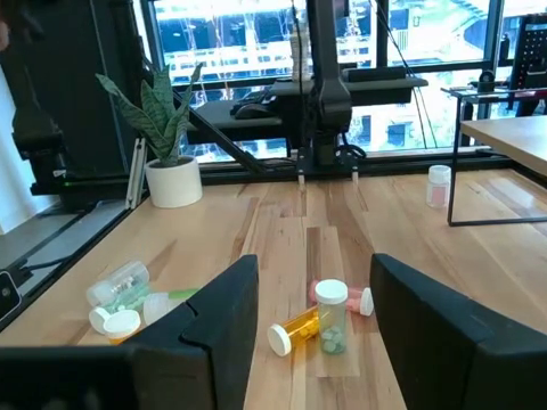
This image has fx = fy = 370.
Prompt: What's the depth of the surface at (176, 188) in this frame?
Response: Around 660 mm

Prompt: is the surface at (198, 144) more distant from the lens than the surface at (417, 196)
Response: Yes

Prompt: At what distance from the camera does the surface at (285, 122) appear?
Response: Around 1089 mm

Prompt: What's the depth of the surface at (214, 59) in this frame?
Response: Around 3038 mm

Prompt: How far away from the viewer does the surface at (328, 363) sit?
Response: Around 304 mm

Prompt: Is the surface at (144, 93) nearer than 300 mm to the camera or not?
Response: No

